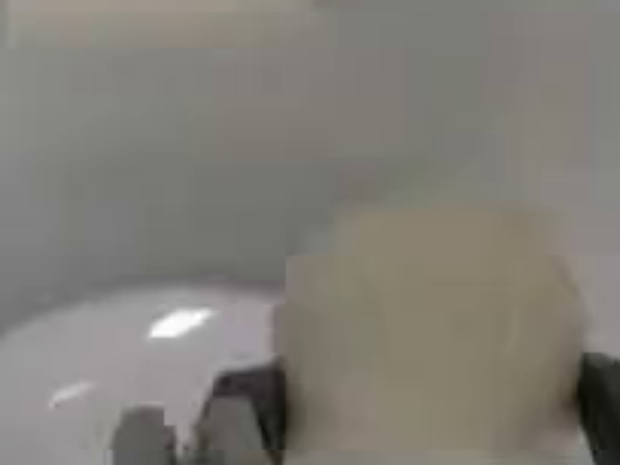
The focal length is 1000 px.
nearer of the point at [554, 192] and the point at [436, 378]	The point at [436, 378].
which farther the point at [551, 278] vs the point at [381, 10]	The point at [381, 10].
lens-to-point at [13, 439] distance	42.1 centimetres.
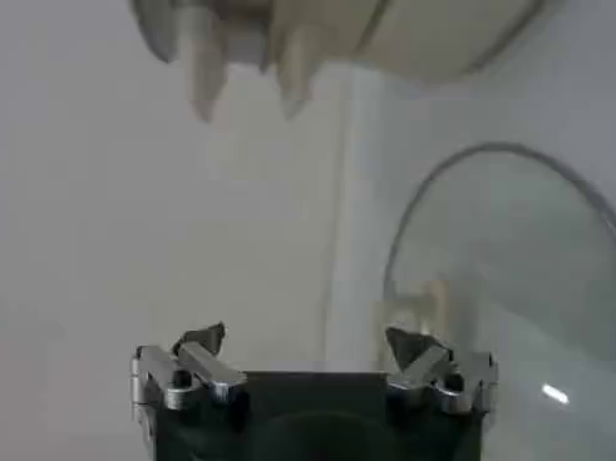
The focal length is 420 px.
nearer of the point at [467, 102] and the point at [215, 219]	The point at [467, 102].
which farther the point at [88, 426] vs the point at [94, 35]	The point at [88, 426].
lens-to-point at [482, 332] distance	27.9 centimetres.
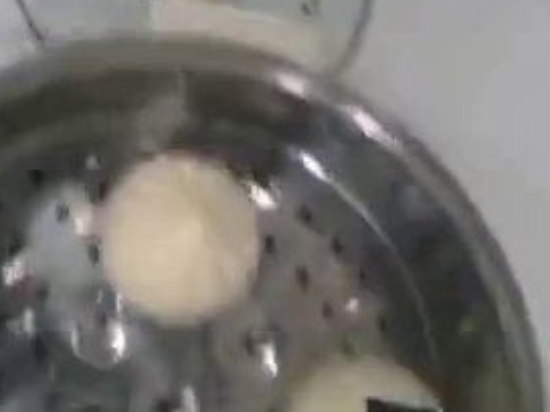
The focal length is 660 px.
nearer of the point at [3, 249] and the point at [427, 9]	The point at [3, 249].
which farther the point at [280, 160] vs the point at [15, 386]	The point at [280, 160].
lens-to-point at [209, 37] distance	27.7 centimetres.
